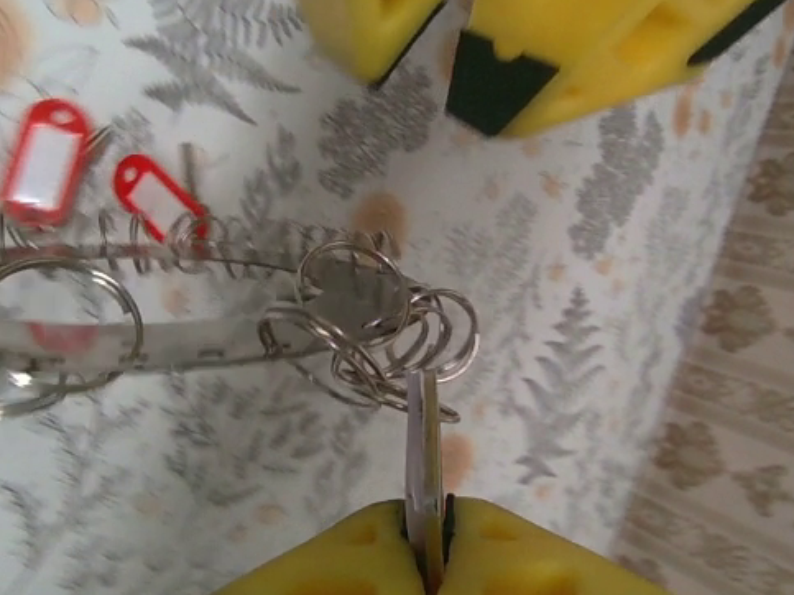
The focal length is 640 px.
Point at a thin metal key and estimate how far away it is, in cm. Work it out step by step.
Location: (423, 493)
Endpoints: (424, 372), (424, 585)
Size in the image = 585 - 372 = 213 px
Actual size ≈ 2.7 cm
Depth = focal length · actual size / size in the image = 640 · 2.7 / 213 = 8.1 cm
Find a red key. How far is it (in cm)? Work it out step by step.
Location: (46, 165)
Endpoints: (26, 224), (67, 103)
Size in the image = √((67 - 26)² + (224 - 103)²) = 128 px
Actual size ≈ 4.7 cm
Depth = focal length · actual size / size in the image = 640 · 4.7 / 128 = 23.5 cm
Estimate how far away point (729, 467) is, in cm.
59.4
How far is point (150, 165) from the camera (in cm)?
26.2
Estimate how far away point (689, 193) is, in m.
0.55
